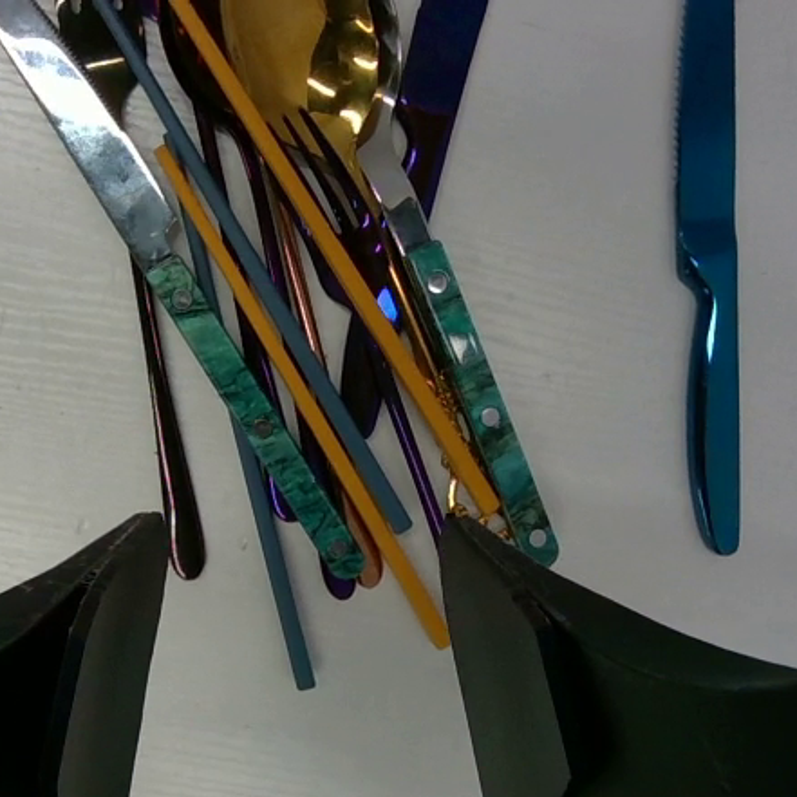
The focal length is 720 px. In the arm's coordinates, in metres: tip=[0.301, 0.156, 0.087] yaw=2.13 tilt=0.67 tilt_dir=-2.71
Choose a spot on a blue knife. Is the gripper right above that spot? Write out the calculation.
Blue knife: at (703, 271)
Going straight down, the gripper lands at: (279, 454)
Error right in the picture: about 0.140 m
Error up in the picture: about 0.055 m
Picture right, in the arm's axes = (cos(yaw), sin(yaw)) = (cos(2.13), sin(2.13)) = (-0.531, 0.848)
Picture up, in the arm's axes = (-sin(yaw), cos(yaw)) = (-0.848, -0.531)
Move = error right * picture right + error up * picture up = 0.140 * (-0.531, 0.848) + 0.055 * (-0.848, -0.531) = (-0.121, 0.090) m
Target = tip + move = (0.301, 0.156) + (-0.121, 0.090) = (0.180, 0.246) m
Distance to move = sqrt((-0.121)^2 + 0.090^2) = 0.151 m
Lined up (within 0.02 m)? 0.151 >= 0.02, so no
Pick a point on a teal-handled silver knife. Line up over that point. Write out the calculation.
Teal-handled silver knife: at (225, 380)
Going straight down, the gripper lands at: (279, 454)
Error right in the picture: about -0.016 m
Error up in the picture: about 0.024 m
Picture right, in the arm's axes = (cos(yaw), sin(yaw)) = (cos(2.13), sin(2.13)) = (-0.531, 0.848)
Picture up, in the arm's axes = (-sin(yaw), cos(yaw)) = (-0.848, -0.531)
Move = error right * picture right + error up * picture up = -0.016 * (-0.531, 0.848) + 0.024 * (-0.848, -0.531) = (-0.012, -0.026) m
Target = tip + move = (0.301, 0.156) + (-0.012, -0.026) = (0.289, 0.130) m
Distance to move = sqrt((-0.012)^2 + (-0.026)^2) = 0.029 m
Lined up before moving (within 0.02 m)? 0.029 >= 0.02, so no
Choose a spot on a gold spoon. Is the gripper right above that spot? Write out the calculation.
Gold spoon: at (306, 62)
Going straight down, the gripper lands at: (279, 454)
Error right in the picture: about 0.009 m
Error up in the picture: about 0.110 m
Picture right, in the arm's axes = (cos(yaw), sin(yaw)) = (cos(2.13), sin(2.13)) = (-0.531, 0.848)
Picture up, in the arm's axes = (-sin(yaw), cos(yaw)) = (-0.848, -0.531)
Move = error right * picture right + error up * picture up = 0.009 * (-0.531, 0.848) + 0.110 * (-0.848, -0.531) = (-0.098, -0.051) m
Target = tip + move = (0.301, 0.156) + (-0.098, -0.051) = (0.203, 0.105) m
Distance to move = sqrt((-0.098)^2 + (-0.051)^2) = 0.110 m
Lined up (within 0.02 m)? 0.110 >= 0.02, so no
